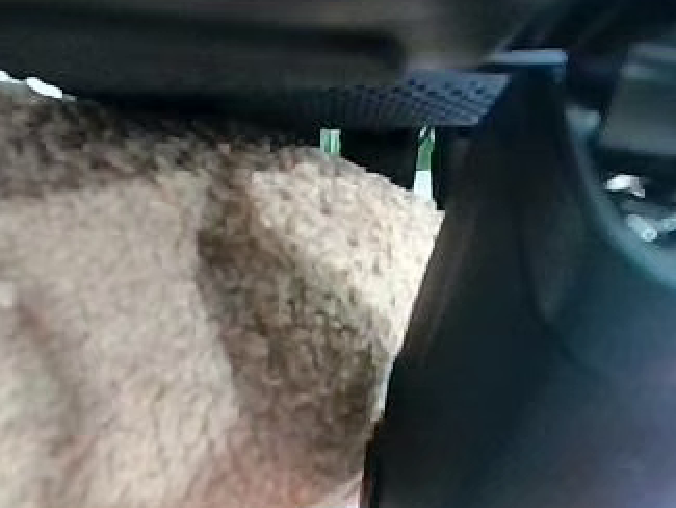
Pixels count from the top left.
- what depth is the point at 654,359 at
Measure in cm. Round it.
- About 5 centimetres.
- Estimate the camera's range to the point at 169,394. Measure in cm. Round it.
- About 7 centimetres.
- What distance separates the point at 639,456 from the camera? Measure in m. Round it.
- About 0.06 metres.
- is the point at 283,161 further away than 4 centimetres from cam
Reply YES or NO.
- YES.
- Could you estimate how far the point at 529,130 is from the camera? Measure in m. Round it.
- About 0.06 metres.
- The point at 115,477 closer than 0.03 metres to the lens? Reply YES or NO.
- NO.
